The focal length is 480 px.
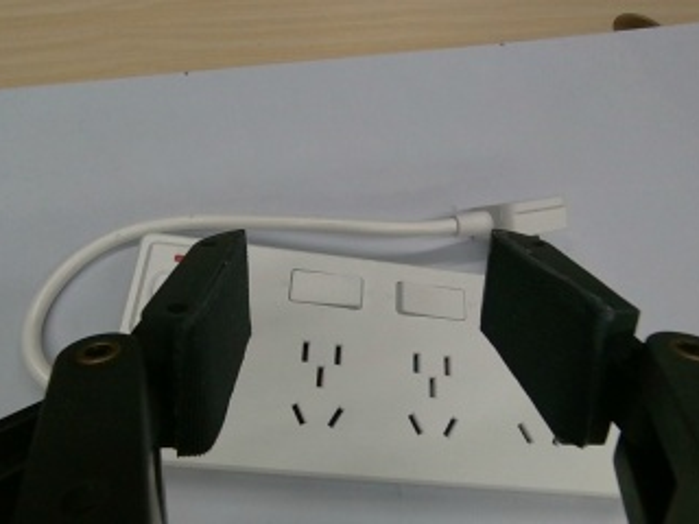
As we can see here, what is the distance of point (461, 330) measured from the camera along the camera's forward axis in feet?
0.64

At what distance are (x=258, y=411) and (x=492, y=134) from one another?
20.2cm

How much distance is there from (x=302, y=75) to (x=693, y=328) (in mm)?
247

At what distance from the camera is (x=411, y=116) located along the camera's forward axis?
0.27 metres

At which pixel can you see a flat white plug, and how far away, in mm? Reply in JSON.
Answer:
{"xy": [516, 215], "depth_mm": 212}

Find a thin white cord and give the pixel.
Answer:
(73, 263)

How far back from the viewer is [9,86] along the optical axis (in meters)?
0.25

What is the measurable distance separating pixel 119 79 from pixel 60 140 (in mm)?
47

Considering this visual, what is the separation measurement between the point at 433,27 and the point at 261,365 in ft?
0.90

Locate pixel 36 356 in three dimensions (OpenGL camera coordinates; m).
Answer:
(-0.120, -0.036, -0.177)

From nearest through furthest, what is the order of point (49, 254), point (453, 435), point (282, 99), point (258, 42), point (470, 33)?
1. point (453, 435)
2. point (49, 254)
3. point (282, 99)
4. point (258, 42)
5. point (470, 33)

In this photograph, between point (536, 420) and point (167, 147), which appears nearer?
point (536, 420)

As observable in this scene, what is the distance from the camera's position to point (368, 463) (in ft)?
0.56

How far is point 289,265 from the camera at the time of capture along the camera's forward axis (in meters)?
0.19

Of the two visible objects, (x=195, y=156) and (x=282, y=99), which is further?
(x=282, y=99)

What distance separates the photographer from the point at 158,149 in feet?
0.76

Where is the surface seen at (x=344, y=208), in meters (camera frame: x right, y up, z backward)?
(-0.003, 0.027, -0.238)

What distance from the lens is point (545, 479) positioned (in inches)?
7.04

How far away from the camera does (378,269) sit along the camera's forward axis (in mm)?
200
